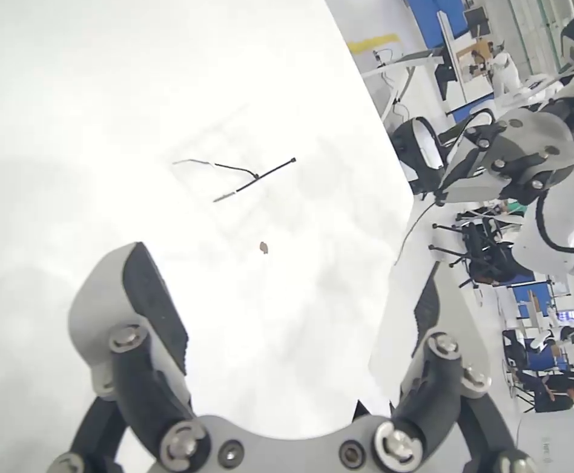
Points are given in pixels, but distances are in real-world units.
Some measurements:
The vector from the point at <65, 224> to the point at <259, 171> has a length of twenty centimetres.
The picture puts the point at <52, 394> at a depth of sixteen centimetres.
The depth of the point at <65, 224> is nineteen centimetres.
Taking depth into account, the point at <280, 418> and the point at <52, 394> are twenty centimetres apart.
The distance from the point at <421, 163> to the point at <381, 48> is one hundred forty-three centimetres.
